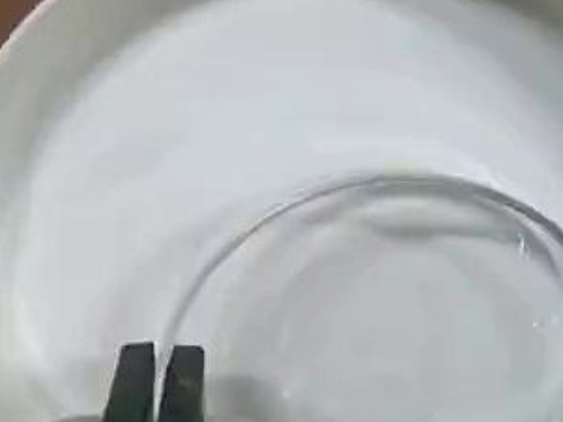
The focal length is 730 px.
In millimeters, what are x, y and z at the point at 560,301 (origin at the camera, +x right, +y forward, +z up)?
(62, 173, -20)

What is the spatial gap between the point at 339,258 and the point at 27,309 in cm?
8.4

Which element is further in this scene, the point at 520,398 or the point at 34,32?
the point at 520,398

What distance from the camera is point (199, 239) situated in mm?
182

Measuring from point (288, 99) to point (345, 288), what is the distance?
0.157ft

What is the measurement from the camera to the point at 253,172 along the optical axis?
0.573 feet

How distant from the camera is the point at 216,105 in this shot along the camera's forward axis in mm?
171

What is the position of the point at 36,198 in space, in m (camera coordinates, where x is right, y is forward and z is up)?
(-0.063, 0.182, 0.003)

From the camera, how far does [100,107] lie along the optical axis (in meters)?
0.174

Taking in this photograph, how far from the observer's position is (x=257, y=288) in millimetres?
183

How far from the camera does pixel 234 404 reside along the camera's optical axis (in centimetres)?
19.4

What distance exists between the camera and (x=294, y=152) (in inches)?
6.76

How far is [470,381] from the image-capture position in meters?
0.182

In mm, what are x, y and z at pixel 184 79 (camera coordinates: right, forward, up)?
(-23, 170, 32)

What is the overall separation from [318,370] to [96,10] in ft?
0.340

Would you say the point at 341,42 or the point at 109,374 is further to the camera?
the point at 109,374

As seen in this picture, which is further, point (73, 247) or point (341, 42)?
point (73, 247)

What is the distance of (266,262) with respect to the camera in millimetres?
181

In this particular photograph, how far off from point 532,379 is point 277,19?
0.102 metres

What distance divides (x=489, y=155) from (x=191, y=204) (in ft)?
0.230

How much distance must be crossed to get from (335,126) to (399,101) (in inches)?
0.60
